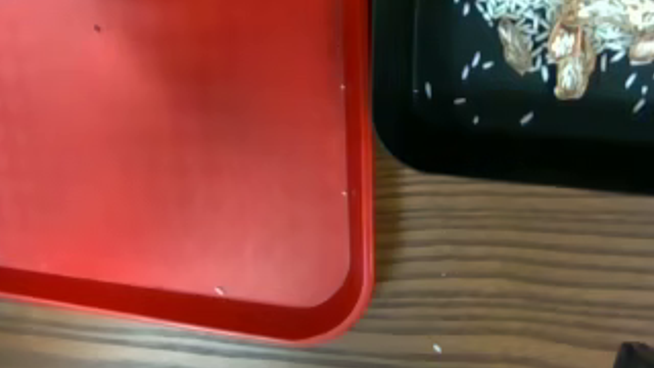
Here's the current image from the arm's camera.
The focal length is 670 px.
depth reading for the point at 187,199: 35.8 cm
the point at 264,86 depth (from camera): 32.1 cm
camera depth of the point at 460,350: 34.2 cm
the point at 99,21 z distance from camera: 33.5 cm
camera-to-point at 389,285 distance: 34.1 cm
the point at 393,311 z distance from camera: 34.6 cm
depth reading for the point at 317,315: 35.3 cm
